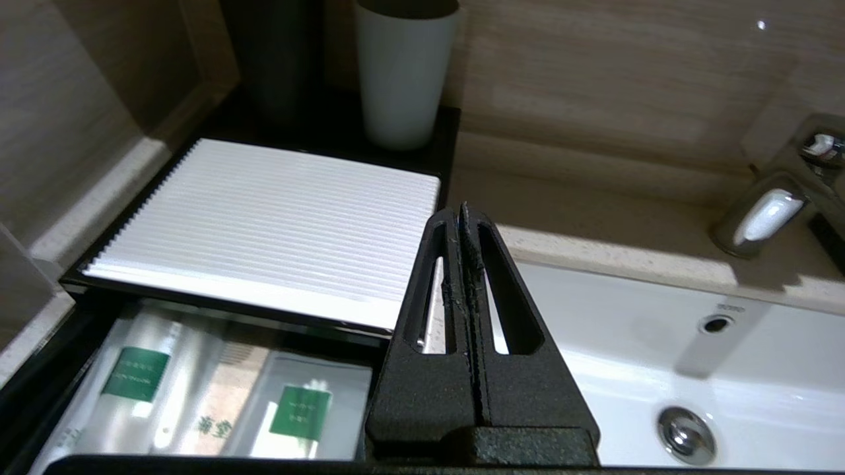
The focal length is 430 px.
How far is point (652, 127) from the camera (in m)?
0.40
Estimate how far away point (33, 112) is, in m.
0.27
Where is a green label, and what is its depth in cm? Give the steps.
Position in the image: (133, 381)
Opposite edges: (115, 366), (158, 383)
Span in pixels = √((158 − 115)² + (383 − 366)²) = 46 px
Physical span ≈ 2.4 cm
Distance = focal length × physical span / span in pixels = 430 × 2.4 / 46 = 22.4 cm
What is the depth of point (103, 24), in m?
0.31
